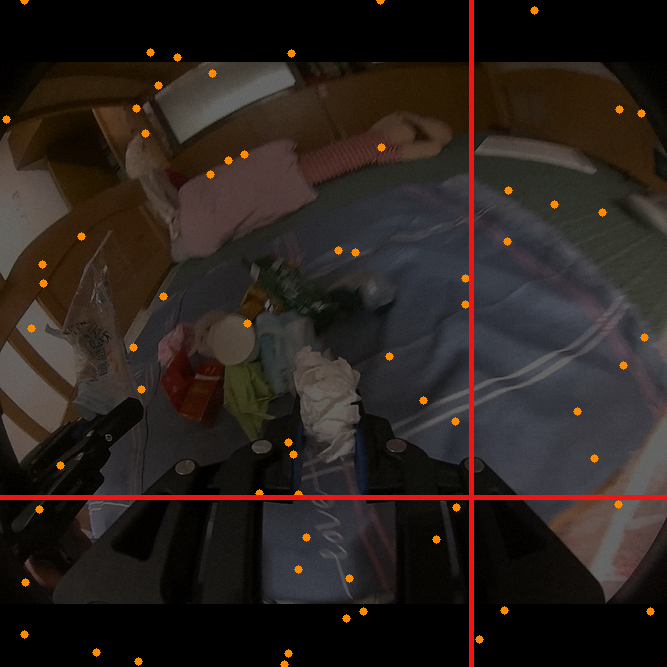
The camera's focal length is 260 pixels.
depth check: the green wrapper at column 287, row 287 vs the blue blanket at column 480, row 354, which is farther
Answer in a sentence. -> I'd go with the green wrapper.
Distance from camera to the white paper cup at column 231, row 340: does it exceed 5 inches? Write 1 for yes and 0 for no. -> 1
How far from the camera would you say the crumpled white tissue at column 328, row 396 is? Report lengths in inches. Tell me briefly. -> 4.2 inches, roughly.
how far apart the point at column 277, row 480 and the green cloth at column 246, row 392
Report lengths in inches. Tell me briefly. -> 7.8 inches
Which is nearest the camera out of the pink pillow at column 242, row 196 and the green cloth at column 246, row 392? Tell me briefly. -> Closer: the green cloth
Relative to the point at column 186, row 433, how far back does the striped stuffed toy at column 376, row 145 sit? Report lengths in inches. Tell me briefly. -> 20.0 inches.
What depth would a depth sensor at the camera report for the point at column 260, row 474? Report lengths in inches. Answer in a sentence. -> I'd estimate 2.6 inches.
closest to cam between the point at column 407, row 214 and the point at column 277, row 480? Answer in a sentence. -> The point at column 277, row 480 is nearer.
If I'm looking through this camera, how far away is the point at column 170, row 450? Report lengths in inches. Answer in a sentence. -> The point at column 170, row 450 sits about 11.2 inches away.
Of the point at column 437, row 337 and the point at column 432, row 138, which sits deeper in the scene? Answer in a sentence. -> The point at column 432, row 138 is further.
